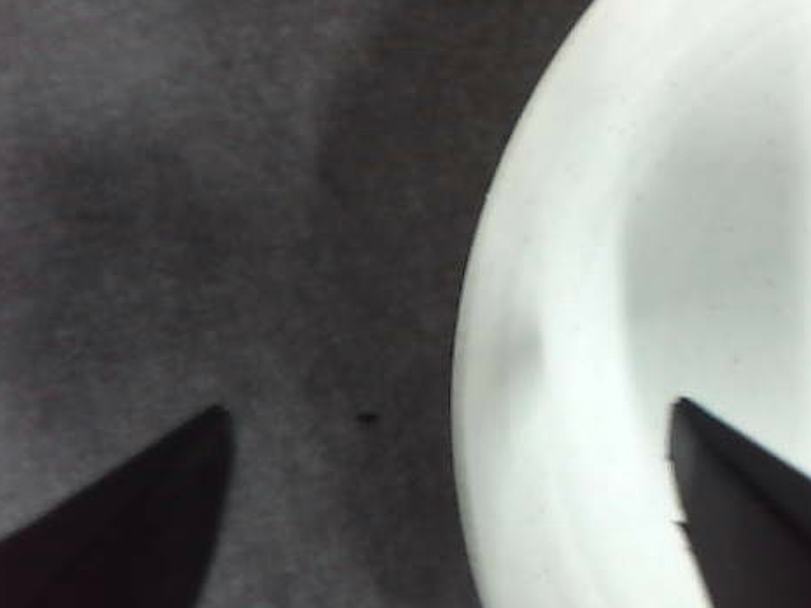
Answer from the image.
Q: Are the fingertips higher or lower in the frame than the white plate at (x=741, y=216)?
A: In the frame, the fingertips appear lower than the white plate at (x=741, y=216).
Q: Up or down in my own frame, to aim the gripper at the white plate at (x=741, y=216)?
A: Go up.
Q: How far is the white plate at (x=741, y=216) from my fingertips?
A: Distance from the fingertips to the white plate at (x=741, y=216): 2.6 in.
